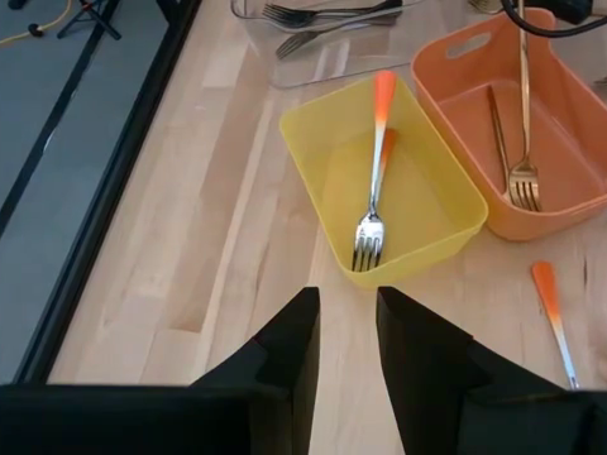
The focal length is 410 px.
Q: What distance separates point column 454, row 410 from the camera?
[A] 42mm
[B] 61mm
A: B
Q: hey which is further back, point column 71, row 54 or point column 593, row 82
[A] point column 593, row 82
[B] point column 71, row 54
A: B
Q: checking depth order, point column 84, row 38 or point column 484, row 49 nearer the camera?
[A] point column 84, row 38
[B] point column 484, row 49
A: B
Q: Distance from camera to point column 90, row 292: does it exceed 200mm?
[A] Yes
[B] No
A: A
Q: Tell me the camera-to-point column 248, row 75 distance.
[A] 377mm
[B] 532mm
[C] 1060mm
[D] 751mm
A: B
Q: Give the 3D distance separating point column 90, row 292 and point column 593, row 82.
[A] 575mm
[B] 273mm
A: A
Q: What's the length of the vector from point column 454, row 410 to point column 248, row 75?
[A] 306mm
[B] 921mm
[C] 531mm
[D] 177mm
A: C
